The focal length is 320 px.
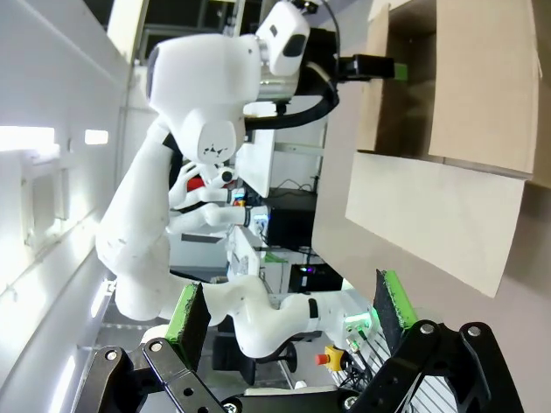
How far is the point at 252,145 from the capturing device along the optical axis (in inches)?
82.38

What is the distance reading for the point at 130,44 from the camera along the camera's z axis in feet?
14.215

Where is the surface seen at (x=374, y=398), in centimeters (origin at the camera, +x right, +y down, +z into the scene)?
(2.6, 5.0, 6.9)

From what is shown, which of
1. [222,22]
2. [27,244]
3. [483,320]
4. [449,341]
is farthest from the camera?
[222,22]

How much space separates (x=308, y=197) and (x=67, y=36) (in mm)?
2765

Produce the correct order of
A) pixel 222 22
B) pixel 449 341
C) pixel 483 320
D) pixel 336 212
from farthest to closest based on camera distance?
pixel 222 22, pixel 336 212, pixel 483 320, pixel 449 341

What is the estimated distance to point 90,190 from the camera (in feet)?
12.298

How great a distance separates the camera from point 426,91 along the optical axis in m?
0.502

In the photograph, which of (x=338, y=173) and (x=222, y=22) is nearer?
(x=338, y=173)

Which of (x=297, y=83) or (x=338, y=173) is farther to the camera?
(x=338, y=173)

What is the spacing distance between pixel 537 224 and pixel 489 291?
131 millimetres

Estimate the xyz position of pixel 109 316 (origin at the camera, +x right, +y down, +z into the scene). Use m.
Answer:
(-2.681, 1.762, 4.446)

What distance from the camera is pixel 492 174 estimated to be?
0.275 metres

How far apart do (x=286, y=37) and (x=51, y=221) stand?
3.138 m

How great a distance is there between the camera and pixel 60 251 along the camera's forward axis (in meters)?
2.777

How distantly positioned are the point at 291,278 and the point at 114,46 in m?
4.132

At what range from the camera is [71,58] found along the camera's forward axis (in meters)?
2.548

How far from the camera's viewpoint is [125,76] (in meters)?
4.652

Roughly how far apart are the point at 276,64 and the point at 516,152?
0.271 m

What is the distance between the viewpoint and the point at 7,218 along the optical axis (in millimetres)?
1729

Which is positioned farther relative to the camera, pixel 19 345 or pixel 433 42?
pixel 19 345

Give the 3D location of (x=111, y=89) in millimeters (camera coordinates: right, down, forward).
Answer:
(-2467, -1767, 4133)

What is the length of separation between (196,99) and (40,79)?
2.740m
